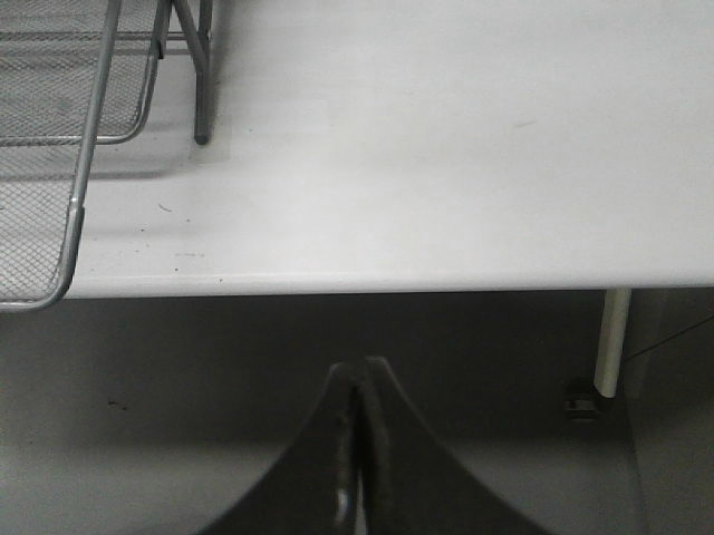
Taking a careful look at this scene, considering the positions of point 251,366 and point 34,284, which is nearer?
point 34,284

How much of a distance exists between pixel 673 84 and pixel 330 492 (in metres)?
0.472

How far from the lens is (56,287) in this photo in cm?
27.5

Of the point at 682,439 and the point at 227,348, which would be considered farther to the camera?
the point at 227,348

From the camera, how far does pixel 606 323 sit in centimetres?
88.6

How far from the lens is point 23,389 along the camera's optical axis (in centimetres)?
109.3

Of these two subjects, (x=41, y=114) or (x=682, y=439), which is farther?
(x=682, y=439)

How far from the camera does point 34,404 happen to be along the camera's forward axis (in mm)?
1081

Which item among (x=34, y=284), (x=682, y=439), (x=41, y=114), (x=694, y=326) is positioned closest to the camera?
(x=34, y=284)

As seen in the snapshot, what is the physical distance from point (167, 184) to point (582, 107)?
0.320m

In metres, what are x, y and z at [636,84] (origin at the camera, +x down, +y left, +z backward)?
(-0.133, -0.221, -0.433)

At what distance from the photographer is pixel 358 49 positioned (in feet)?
1.485

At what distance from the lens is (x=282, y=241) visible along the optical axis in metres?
0.388

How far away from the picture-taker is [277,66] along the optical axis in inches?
17.63

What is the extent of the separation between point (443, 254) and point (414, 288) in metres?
0.031

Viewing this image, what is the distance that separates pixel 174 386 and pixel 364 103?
82.9 cm

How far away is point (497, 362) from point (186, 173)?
32.53 inches

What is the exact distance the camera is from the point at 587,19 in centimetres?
45.9

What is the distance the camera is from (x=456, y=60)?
0.446m

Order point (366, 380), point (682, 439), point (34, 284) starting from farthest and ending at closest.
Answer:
point (682, 439) > point (34, 284) > point (366, 380)

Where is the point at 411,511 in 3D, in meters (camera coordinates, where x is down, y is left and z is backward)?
(0.029, -0.007, -0.063)

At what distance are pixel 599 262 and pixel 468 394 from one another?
2.405 ft

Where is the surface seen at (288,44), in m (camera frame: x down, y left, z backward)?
(-0.174, 0.054, -0.456)
